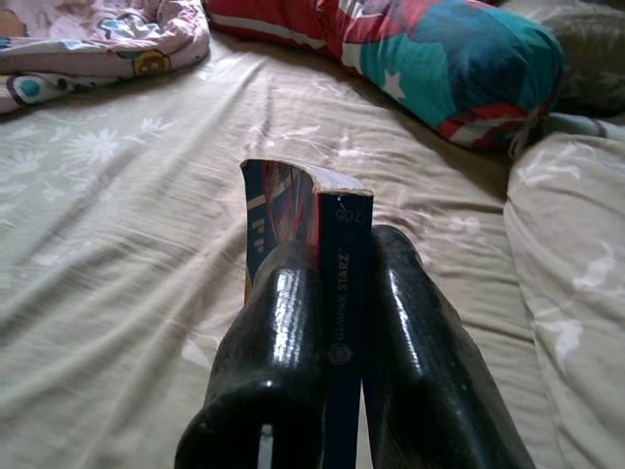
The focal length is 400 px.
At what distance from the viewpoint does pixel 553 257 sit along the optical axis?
0.408m

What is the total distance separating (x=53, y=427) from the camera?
300 millimetres

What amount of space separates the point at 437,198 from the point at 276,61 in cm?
51.7

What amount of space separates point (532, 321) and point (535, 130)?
1.196ft

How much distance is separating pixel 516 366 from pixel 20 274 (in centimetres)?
50.8

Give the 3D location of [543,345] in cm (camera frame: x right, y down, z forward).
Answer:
(22.7, 11.0, 37.2)

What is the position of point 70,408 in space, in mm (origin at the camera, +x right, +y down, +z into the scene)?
(-191, 142, 311)

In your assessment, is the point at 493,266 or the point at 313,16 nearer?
the point at 493,266

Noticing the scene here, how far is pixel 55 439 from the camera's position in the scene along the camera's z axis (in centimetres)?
29.4

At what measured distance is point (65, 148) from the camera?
22.67 inches

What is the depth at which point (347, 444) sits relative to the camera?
3.35 inches

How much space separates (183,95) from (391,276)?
0.751 m

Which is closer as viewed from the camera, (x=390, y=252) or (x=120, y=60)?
(x=390, y=252)

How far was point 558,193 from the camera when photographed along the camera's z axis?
461 millimetres

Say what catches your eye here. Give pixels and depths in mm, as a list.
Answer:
- thin book [331,225]: 75 mm

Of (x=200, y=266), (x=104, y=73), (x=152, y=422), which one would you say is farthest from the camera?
(x=104, y=73)

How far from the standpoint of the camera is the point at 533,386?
357 mm

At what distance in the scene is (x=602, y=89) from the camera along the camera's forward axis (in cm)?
73.0
